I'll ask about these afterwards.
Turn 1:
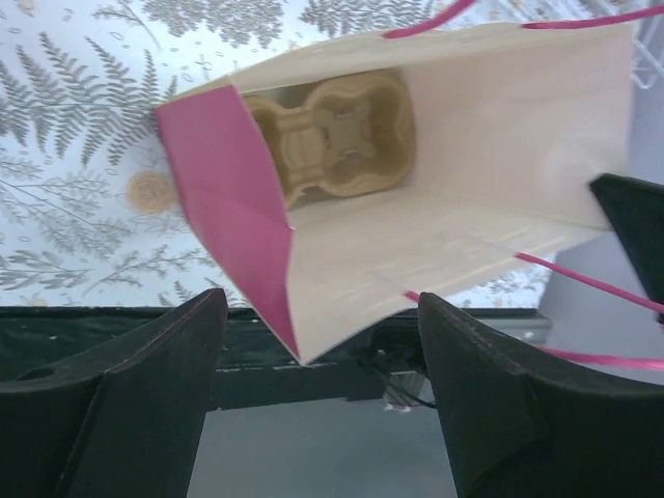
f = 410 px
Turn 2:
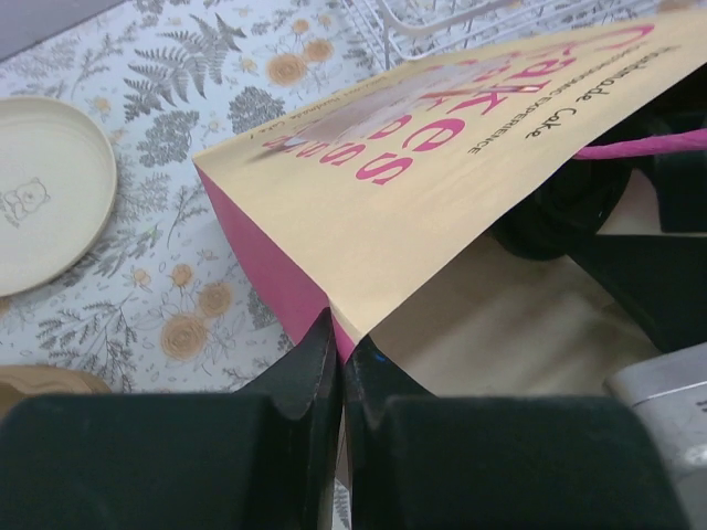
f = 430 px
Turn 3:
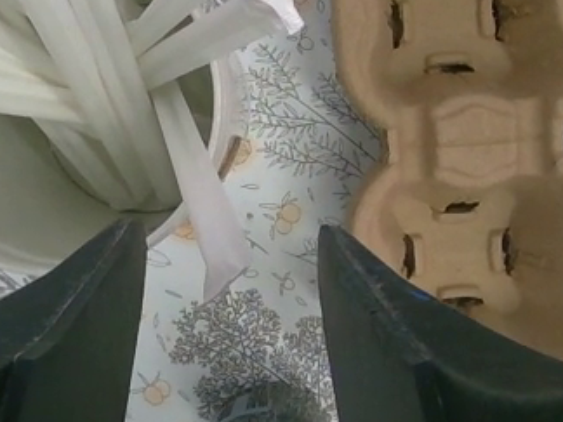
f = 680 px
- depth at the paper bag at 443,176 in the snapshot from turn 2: 0.139 metres.
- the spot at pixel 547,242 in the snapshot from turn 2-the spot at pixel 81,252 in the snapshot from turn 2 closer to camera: The spot at pixel 547,242 in the snapshot from turn 2.
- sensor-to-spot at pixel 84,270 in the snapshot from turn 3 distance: 0.110 metres.
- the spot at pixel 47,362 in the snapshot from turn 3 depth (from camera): 0.079 metres.
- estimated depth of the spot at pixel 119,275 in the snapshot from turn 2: 0.390 metres.
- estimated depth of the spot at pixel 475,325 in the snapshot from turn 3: 0.093 metres.
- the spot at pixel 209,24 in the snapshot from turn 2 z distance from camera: 0.468 metres.
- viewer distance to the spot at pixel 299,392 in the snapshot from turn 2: 0.078 metres.
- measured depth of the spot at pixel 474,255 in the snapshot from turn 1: 0.254 metres.
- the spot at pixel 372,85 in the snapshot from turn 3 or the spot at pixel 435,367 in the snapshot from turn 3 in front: The spot at pixel 435,367 in the snapshot from turn 3.
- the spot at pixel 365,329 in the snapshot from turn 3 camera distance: 0.100 metres.
